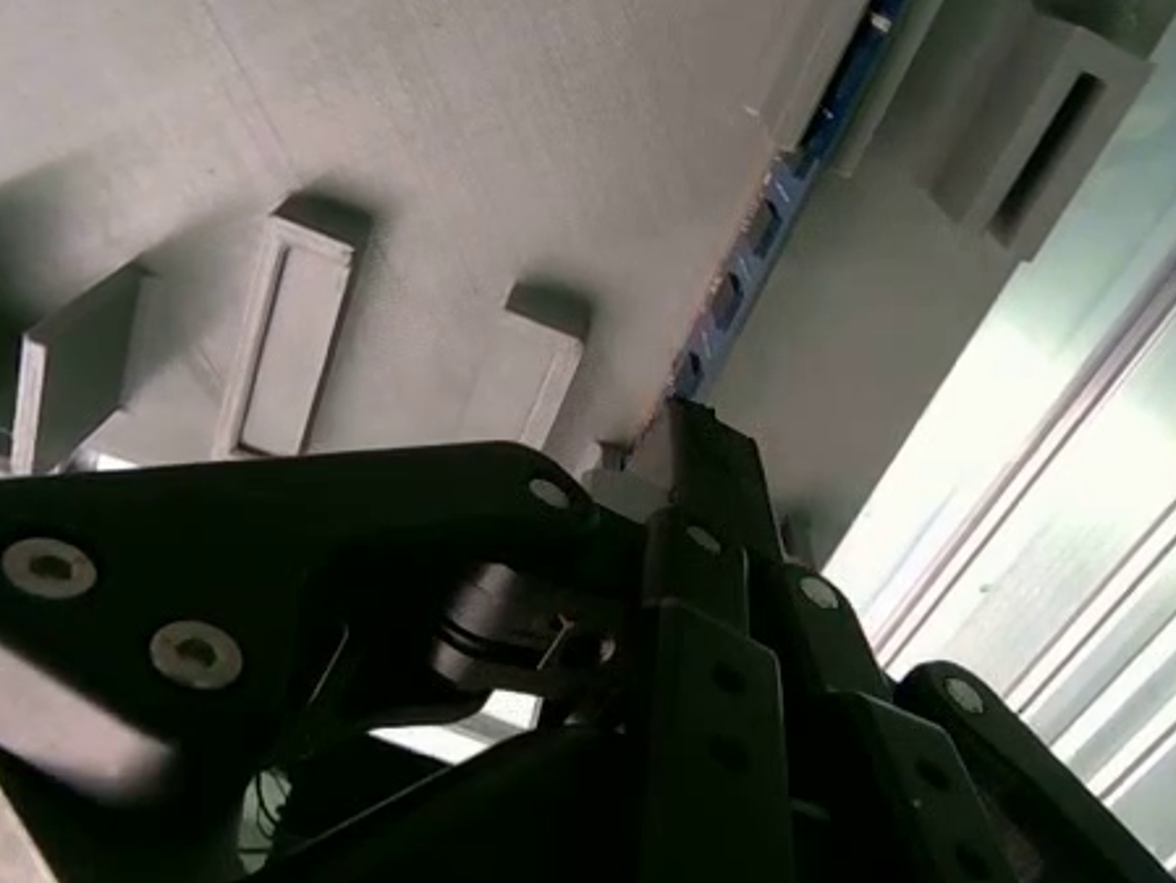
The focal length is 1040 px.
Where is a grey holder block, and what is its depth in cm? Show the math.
Location: (315, 237)
Endpoints: (247, 322), (333, 347)
Span in pixels = √((333 - 247)² + (347 - 322)²) = 90 px
Physical span ≈ 1.7 cm
Depth = focal length · physical span / span in pixels = 1040 · 1.7 / 90 = 19.6 cm
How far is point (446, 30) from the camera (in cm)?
18.5
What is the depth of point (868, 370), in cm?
21.7
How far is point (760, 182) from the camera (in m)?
0.20
